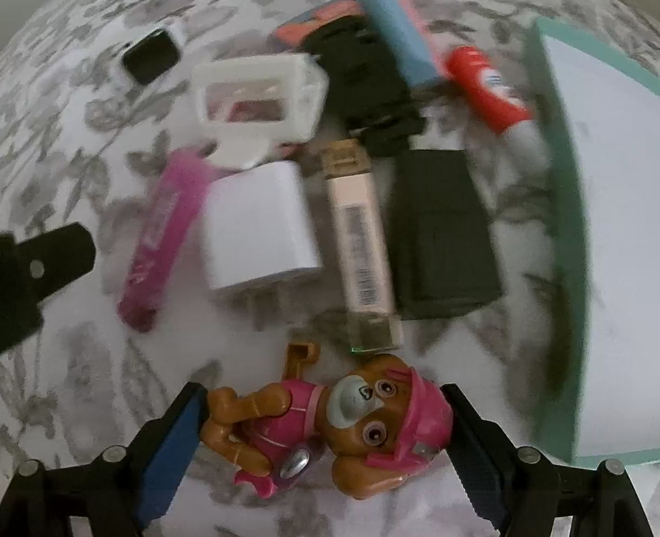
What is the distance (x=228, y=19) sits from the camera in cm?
14.8

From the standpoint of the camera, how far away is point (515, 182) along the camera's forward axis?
0.112m

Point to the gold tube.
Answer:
(363, 250)

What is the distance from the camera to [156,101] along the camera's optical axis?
0.442 feet

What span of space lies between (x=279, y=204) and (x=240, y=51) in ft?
0.358

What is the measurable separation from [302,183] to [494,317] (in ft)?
0.264

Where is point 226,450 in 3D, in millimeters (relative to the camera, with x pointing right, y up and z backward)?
(-31, -55, -87)

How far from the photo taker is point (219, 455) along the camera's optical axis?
96 mm

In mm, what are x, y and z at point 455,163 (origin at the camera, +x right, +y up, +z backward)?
(40, 34, -97)

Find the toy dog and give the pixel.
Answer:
[339, 433]

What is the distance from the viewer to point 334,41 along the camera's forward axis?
0.100 meters

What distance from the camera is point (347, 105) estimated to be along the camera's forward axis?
10.2cm

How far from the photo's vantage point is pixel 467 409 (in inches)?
3.41

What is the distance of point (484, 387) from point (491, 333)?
0.018 meters

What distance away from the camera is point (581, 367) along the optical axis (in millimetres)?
93

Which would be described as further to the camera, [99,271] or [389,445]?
[99,271]

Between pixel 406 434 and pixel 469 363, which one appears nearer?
pixel 406 434

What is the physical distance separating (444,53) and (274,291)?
13.6cm
